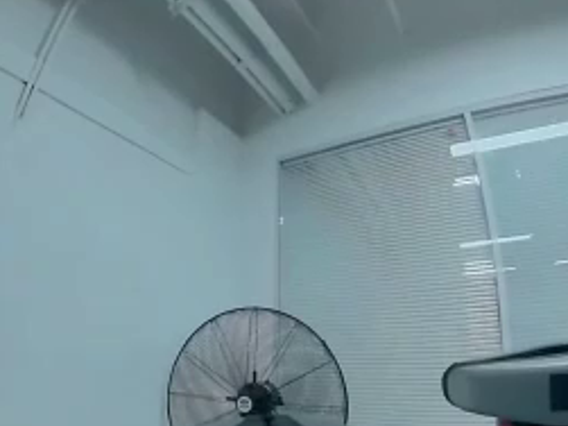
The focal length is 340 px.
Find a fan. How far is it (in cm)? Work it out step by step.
Pixel: (254, 363)
Edges: (173, 370), (336, 363)
Apparent size = √((336 − 173)² + (370 − 363)²) = 163 px
Physical size ≈ 69.0 cm
Distance = focal length × physical size ÷ apparent size = 340 × 69.0 ÷ 163 = 143.9 cm
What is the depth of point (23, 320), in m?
1.04
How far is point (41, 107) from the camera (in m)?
1.16
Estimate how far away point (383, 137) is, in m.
1.83
